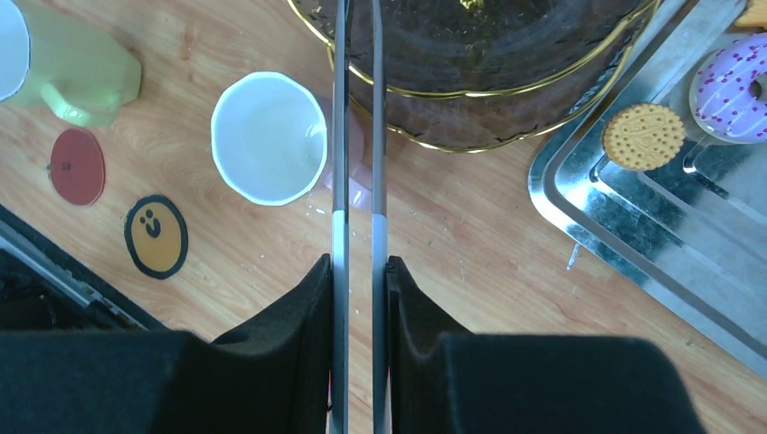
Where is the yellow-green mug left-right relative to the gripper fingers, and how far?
left by 24.6cm

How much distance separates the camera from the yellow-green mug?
31.3cm

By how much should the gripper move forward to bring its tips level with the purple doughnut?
12.9cm

